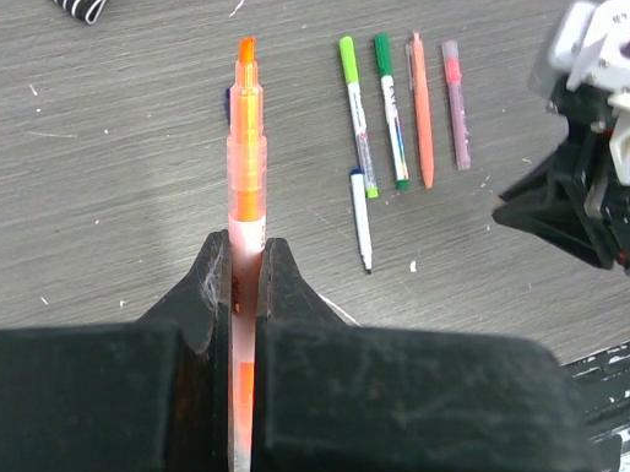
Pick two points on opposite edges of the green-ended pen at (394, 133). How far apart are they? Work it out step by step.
True span ~ 13.7 cm
Edges: (380, 35), (403, 188)
Span in the image = sqrt((403 - 380)**2 + (188 - 35)**2) = 155 px
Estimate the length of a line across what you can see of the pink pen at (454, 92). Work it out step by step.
True span ~ 11.9 cm
Edges: (448, 40), (464, 168)
Span in the image = sqrt((464 - 448)**2 + (168 - 40)**2) = 129 px
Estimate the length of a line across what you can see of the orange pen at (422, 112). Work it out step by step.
True span ~ 14.1 cm
Edges: (413, 35), (431, 187)
Span in the image = sqrt((431 - 413)**2 + (187 - 35)**2) = 153 px
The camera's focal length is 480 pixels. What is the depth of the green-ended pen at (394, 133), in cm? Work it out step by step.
Depth = focal length * true span / span in the image = 480 * 13.7 / 155 = 42.4 cm
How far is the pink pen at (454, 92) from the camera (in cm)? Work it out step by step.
Depth = focal length * true span / span in the image = 480 * 11.9 / 129 = 44.3 cm
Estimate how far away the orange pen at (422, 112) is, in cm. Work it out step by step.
Depth = focal length * true span / span in the image = 480 * 14.1 / 153 = 44.2 cm
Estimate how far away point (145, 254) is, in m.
0.372
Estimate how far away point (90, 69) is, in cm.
39.3
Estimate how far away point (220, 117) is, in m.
0.401
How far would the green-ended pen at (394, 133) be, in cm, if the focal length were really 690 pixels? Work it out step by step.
Depth = focal length * true span / span in the image = 690 * 13.7 / 155 = 61.0 cm
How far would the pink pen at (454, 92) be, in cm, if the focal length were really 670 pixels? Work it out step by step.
Depth = focal length * true span / span in the image = 670 * 11.9 / 129 = 61.8 cm
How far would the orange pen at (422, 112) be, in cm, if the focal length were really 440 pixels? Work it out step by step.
Depth = focal length * true span / span in the image = 440 * 14.1 / 153 = 40.5 cm
